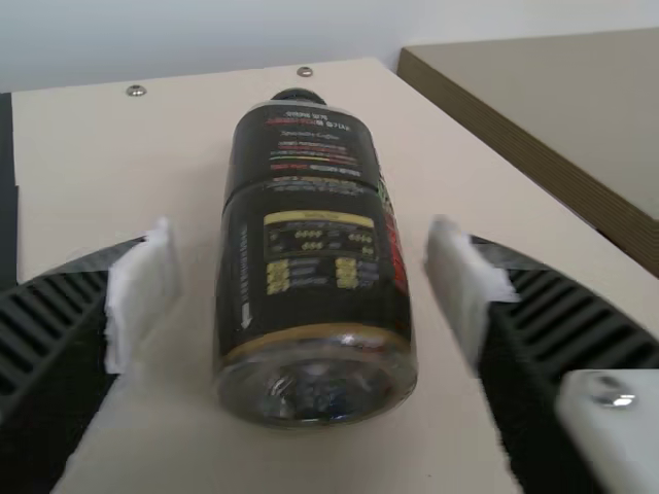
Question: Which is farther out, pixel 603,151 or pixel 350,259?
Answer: pixel 603,151

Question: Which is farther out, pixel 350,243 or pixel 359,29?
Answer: pixel 359,29

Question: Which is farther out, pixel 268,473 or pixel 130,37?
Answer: pixel 130,37

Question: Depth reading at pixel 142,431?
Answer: about 5.5 inches

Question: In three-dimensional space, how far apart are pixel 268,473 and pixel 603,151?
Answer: about 14.5 inches

